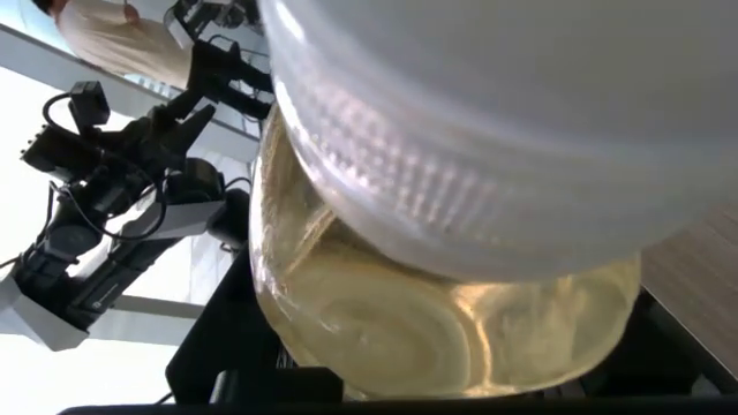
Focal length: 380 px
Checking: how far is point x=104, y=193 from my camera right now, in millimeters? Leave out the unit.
493
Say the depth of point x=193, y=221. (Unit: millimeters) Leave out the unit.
532
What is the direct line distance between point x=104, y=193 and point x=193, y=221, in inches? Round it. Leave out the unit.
5
